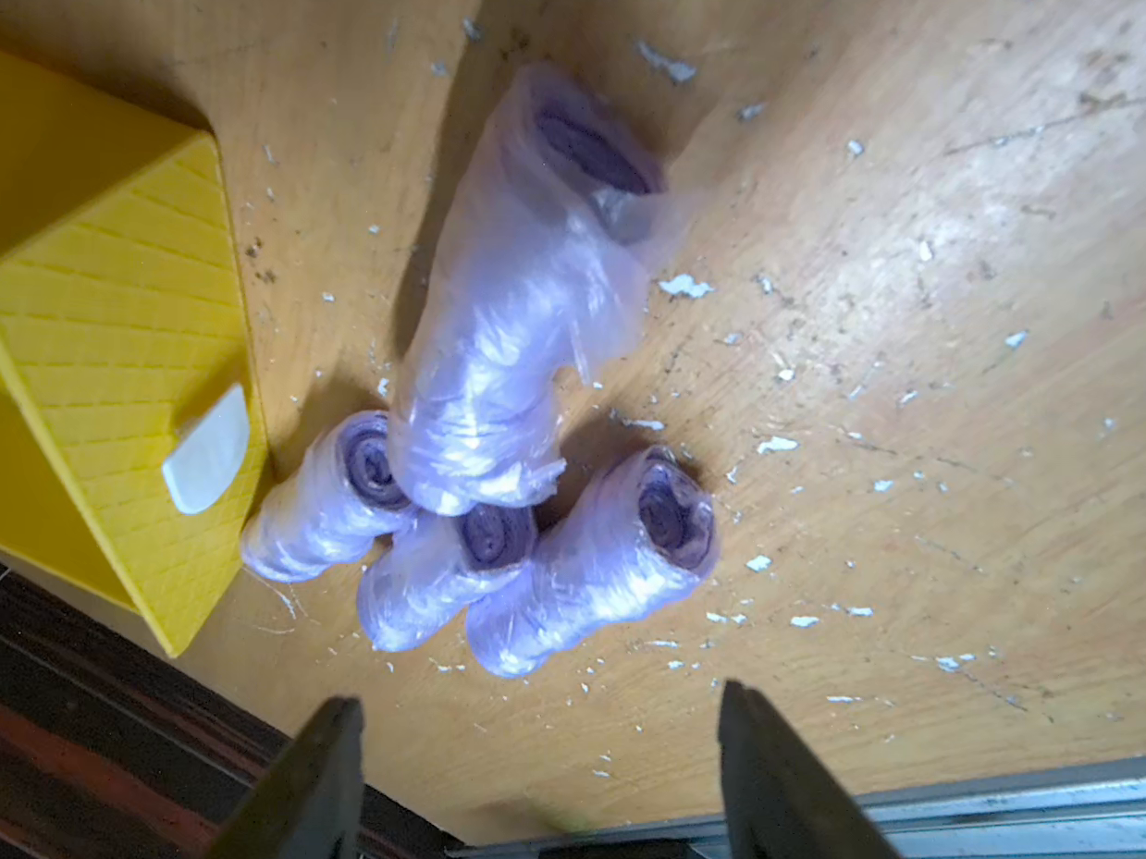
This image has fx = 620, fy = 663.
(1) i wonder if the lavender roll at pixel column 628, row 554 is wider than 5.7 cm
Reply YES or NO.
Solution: NO.
